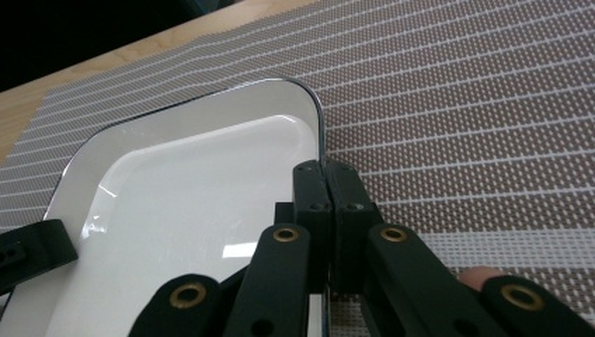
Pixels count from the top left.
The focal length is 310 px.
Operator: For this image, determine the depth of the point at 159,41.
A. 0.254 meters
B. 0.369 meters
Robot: A
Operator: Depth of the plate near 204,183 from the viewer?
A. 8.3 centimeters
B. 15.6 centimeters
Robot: B
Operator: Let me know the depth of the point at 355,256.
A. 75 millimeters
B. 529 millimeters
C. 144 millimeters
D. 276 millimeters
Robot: A
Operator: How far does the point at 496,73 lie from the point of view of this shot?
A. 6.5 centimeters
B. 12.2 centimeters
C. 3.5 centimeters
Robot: B
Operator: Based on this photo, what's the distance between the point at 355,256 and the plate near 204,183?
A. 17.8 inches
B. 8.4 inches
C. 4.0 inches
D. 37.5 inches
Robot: C
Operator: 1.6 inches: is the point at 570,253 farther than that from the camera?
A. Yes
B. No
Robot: A
